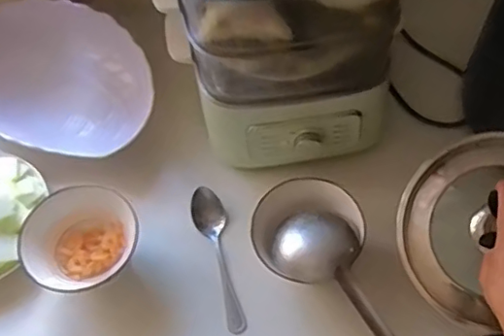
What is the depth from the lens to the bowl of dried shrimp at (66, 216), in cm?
63.0
